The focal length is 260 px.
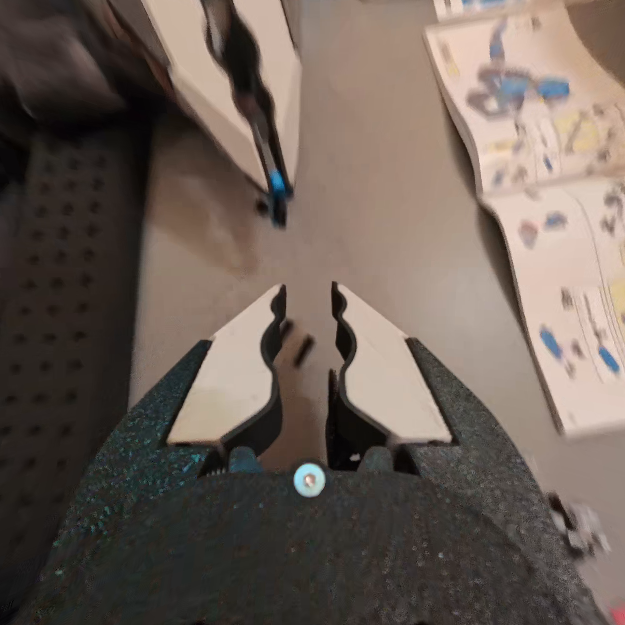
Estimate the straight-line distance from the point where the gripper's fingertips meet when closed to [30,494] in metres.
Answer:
0.23

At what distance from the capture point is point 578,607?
0.04 m

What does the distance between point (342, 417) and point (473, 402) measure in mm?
36

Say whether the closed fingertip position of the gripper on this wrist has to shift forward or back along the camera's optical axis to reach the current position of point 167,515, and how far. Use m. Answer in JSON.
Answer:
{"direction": "back", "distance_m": 0.106}

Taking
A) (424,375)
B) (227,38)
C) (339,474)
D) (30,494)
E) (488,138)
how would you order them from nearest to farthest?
(339,474) → (424,375) → (227,38) → (30,494) → (488,138)

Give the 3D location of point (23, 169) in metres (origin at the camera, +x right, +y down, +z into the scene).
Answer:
(-0.320, -0.159, 0.291)

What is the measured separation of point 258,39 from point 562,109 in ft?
0.80

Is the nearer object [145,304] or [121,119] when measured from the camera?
[145,304]

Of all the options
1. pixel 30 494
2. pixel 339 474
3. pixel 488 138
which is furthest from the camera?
pixel 488 138

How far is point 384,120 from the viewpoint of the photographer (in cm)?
23.7

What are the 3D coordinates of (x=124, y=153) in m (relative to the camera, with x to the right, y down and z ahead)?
(-0.162, -0.137, 0.226)

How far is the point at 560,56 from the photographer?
23.2cm

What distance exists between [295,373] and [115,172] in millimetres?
224

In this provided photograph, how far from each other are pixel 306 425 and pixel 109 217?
225 millimetres

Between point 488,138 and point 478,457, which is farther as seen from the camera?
point 488,138

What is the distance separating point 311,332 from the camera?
20.2cm

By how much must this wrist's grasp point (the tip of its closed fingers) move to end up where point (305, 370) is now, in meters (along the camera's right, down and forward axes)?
(-0.004, 0.059, 0.044)

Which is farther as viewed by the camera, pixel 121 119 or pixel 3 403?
pixel 121 119

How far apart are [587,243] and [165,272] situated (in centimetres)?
32.3

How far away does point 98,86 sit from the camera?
21.7cm

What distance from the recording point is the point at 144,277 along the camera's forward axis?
22.0 cm

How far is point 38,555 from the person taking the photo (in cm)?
16.4

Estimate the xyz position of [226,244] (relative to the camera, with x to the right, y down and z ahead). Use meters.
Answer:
(-0.073, -0.057, 0.221)

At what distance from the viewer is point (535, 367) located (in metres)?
0.19

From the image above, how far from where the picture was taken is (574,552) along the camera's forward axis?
16.1 centimetres

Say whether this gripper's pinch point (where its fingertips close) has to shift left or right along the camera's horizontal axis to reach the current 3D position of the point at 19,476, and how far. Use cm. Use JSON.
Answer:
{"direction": "left", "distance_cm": 19.4}

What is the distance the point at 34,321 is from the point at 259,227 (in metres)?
0.18
